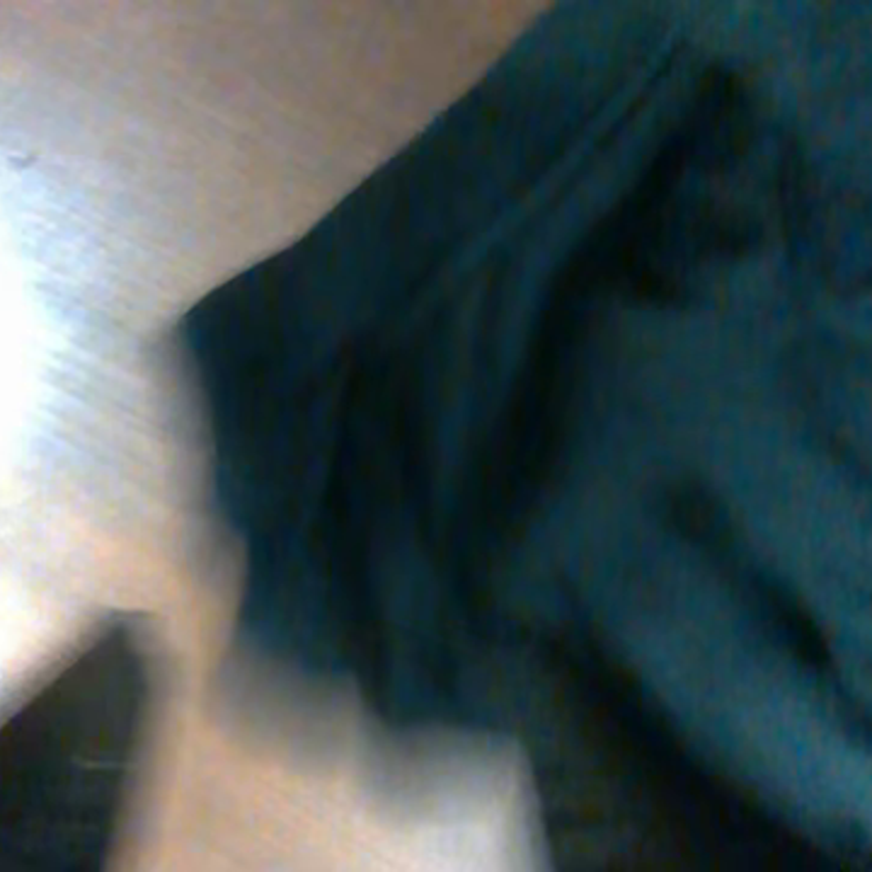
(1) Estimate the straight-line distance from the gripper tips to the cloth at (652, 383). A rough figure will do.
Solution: 11cm
